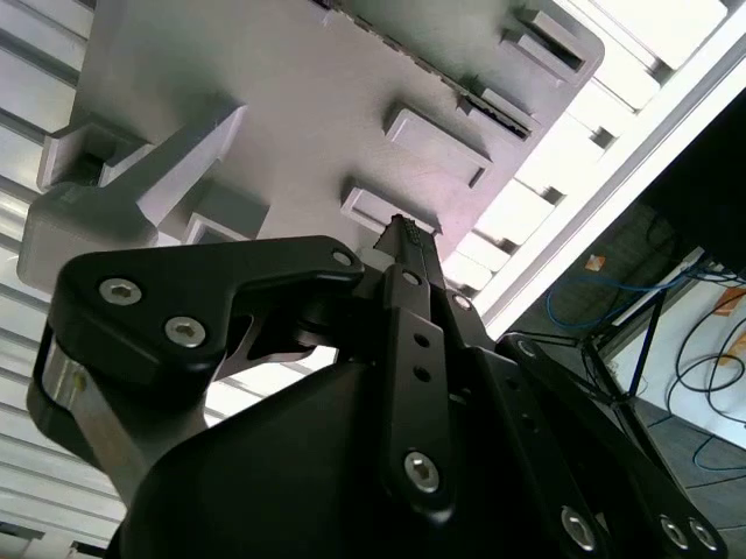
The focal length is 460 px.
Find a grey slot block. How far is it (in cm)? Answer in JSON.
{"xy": [410, 131], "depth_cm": 23.0}
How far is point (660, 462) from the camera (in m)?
0.968
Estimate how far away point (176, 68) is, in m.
0.224
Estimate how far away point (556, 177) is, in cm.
26.2
